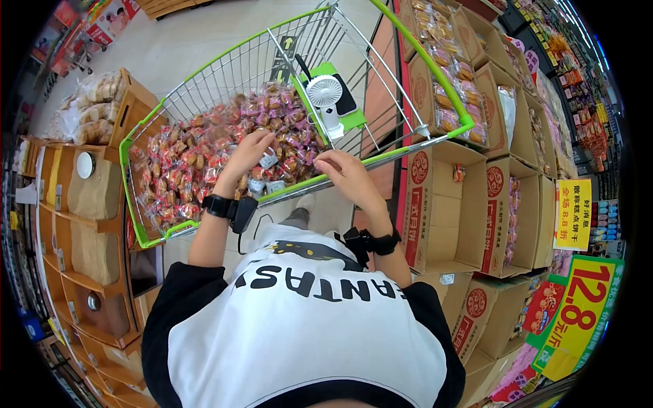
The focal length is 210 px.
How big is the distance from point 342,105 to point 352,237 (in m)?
0.42

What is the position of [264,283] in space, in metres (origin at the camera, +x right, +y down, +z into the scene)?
(-0.055, 0.094, 0.203)

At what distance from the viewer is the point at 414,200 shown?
604mm

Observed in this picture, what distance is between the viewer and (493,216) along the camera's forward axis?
0.49 metres

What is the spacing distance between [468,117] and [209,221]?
0.60 meters

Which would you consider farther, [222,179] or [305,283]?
[222,179]

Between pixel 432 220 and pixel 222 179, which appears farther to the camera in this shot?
pixel 432 220

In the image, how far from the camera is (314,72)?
62.9 centimetres

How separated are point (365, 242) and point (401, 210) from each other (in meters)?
0.37

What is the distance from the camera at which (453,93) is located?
0.39 m

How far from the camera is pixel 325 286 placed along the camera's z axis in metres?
0.22

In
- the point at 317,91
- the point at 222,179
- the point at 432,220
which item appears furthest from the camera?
the point at 432,220

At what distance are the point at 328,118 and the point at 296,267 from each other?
434mm

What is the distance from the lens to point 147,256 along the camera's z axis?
1.07m

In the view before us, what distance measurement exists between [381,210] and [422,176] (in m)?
0.34

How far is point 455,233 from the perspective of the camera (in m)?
0.66

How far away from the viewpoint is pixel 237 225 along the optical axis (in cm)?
35.9

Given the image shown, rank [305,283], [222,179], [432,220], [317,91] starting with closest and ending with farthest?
[305,283] < [222,179] < [317,91] < [432,220]

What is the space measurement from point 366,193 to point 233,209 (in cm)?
23.2

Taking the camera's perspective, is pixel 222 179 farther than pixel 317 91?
No

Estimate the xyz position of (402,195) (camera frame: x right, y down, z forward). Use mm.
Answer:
(294, 6, 670)

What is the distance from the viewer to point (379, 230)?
0.34 meters

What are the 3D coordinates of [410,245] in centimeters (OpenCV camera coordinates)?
(29.3, 16.2, 59.0)
